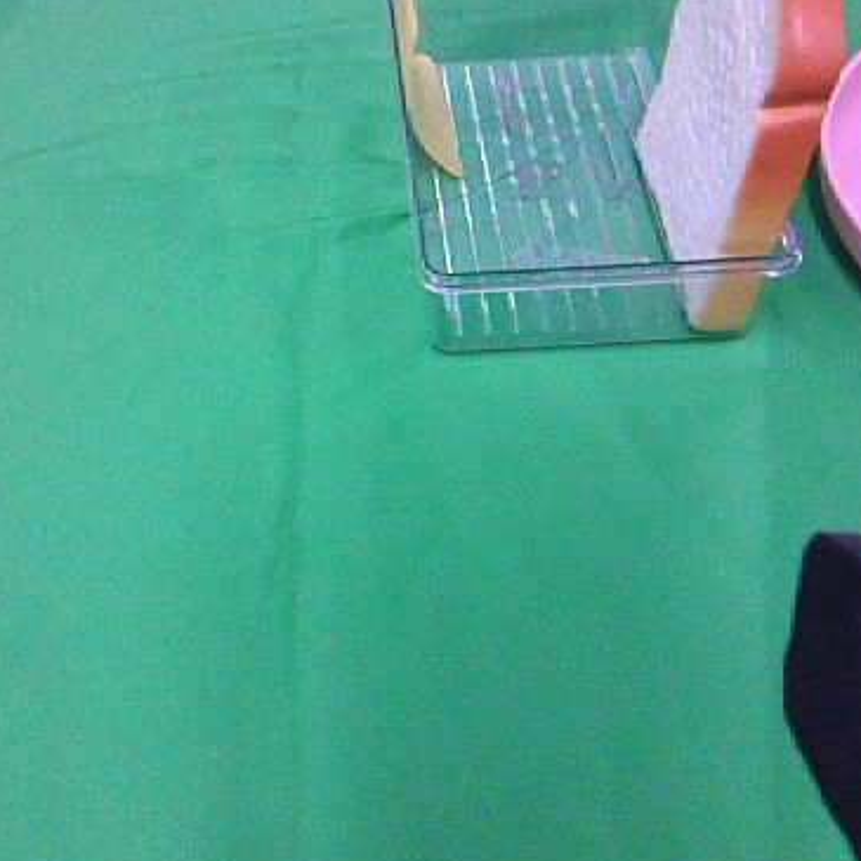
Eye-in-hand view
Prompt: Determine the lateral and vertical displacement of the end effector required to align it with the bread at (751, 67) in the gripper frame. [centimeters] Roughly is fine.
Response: 14 cm to the right; 1 cm up.

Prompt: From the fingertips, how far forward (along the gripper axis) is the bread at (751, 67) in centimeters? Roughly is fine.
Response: Around 27 cm.

